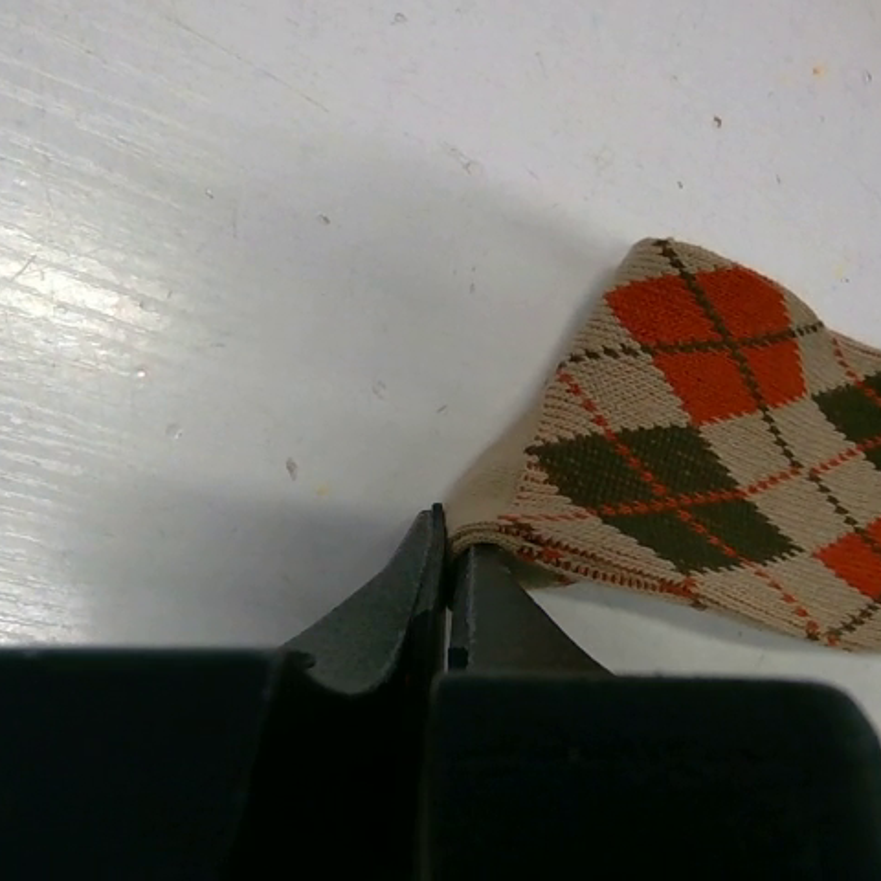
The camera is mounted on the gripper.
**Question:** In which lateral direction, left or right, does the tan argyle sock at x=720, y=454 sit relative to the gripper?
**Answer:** right

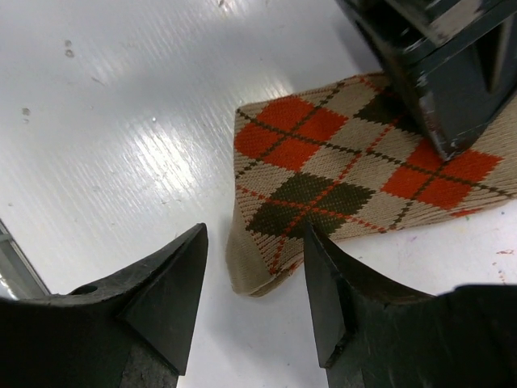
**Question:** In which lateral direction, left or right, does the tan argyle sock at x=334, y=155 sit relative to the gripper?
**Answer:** right

